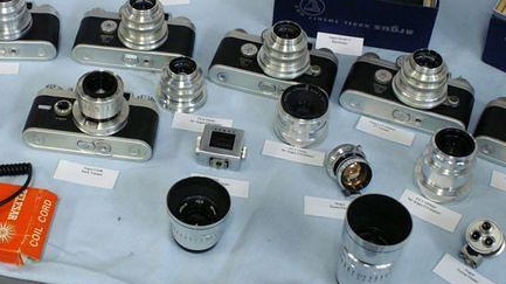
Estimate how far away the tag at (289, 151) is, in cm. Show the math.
Opposite edges: (262, 147), (324, 160)
Actual size ≈ 6.4 cm
Size in the image = sqrt((324 - 262)^2 + (160 - 147)^2) = 63 px
Focal length ≈ 870 px
Depth = focal length * actual size / size in the image = 870 * 6.4 / 63 = 88.4 cm
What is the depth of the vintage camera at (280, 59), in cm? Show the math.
Opposite edges: (210, 63), (338, 62)
Actual size ≈ 13.9 cm
Size in the image = sqrt((338 - 210)^2 + (63 - 62)^2) = 128 px
Depth = focal length * actual size / size in the image = 870 * 13.9 / 128 = 94.5 cm
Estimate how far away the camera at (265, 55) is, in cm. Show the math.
Opposite edges: (217, 47), (338, 70)
Actual size ≈ 13.3 cm
Size in the image = sqrt((338 - 217)^2 + (70 - 47)^2) = 123 px
Depth = focal length * actual size / size in the image = 870 * 13.3 / 123 = 94.1 cm
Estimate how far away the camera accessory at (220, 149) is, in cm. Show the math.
Opposite edges: (194, 149), (246, 149)
Actual size ≈ 5.2 cm
Size in the image = 246 - 194 = 52 px
Depth = focal length * actual size / size in the image = 870 * 5.2 / 52 = 87.0 cm
